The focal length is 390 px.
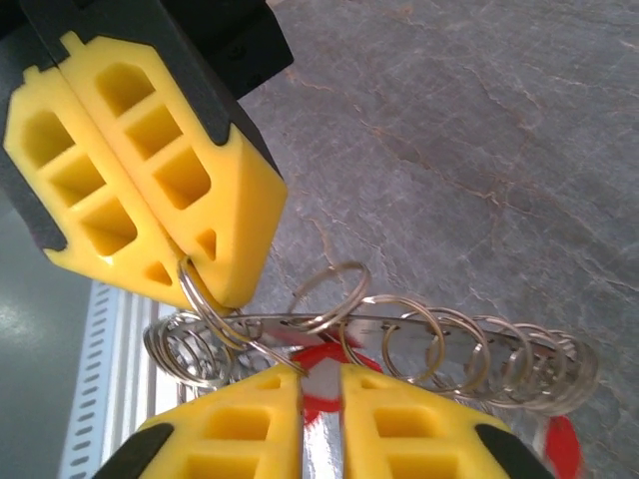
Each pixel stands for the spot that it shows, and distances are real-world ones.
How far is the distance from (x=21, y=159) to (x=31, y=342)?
0.421m

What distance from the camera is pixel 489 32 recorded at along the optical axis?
36.7 centimetres

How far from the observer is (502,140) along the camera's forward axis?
303mm

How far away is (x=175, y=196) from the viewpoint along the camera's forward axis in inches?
3.45

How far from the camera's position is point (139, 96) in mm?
90

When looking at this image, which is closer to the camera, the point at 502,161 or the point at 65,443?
the point at 502,161

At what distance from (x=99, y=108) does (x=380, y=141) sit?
29.2 centimetres

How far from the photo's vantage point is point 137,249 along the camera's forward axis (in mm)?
85

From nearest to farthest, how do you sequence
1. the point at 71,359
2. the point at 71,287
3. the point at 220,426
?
the point at 220,426
the point at 71,359
the point at 71,287

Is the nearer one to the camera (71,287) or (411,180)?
(411,180)

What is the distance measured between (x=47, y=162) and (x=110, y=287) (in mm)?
356

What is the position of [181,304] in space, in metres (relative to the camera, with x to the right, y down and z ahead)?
(-0.032, 0.015, 0.087)

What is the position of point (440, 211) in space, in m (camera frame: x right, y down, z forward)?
(0.088, -0.019, 0.294)

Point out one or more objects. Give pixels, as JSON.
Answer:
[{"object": "keyring", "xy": [469, 339]}, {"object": "blurred red-and-white key tag", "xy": [321, 381]}]

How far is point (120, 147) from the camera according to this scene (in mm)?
84

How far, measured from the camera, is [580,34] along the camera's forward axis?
0.324 m

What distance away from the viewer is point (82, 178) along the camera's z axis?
0.290ft

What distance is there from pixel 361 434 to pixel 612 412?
0.206 metres
